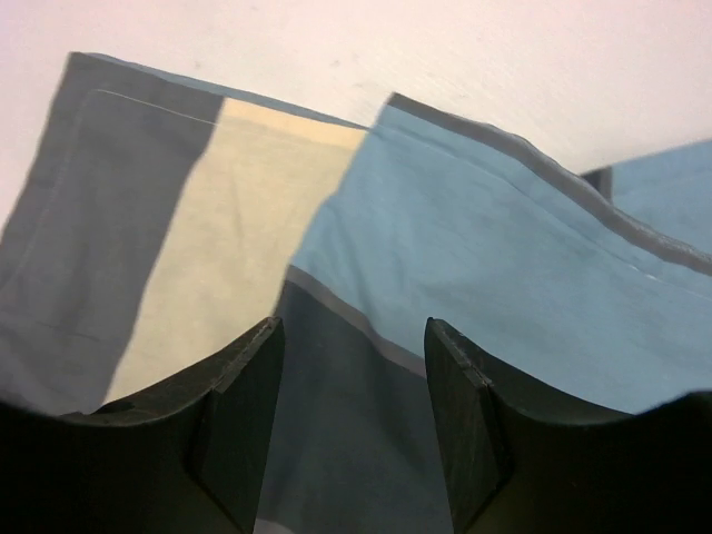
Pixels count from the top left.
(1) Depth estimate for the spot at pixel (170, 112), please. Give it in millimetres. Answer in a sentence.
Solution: The z-distance from the camera to the spot at pixel (170, 112) is 267 millimetres.
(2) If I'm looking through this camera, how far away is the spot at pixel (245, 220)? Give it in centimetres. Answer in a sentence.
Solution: The range from the camera to the spot at pixel (245, 220) is 24.7 centimetres.
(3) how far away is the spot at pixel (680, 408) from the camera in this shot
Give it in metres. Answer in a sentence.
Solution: From where the picture was taken, the spot at pixel (680, 408) is about 0.036 metres away.
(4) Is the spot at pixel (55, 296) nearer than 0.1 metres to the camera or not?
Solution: no
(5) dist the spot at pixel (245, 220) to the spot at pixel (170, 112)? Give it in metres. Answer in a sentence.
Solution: Measured point to point, the spot at pixel (245, 220) and the spot at pixel (170, 112) are 0.088 metres apart.
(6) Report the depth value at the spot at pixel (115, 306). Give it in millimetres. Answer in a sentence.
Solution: The range from the camera to the spot at pixel (115, 306) is 248 millimetres.
